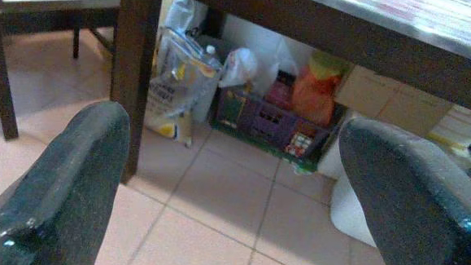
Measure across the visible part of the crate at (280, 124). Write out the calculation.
Actual size: about 39.7 cm
Opposite edges: (217, 113), (328, 134)
Size in pixels = sqrt((328 - 217)^2 + (134 - 113)^2) = 113 px
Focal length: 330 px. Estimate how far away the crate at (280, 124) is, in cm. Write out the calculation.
Depth = focal length * actual size / size in pixels = 330 * 39.7 / 113 = 115.9 cm
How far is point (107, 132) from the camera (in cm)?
8.1
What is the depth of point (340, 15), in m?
0.497
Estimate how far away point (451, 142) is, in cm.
103.4
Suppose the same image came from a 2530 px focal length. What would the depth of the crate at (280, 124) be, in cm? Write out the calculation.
Depth = focal length * actual size / size in pixels = 2530 * 39.7 / 113 = 888.9 cm
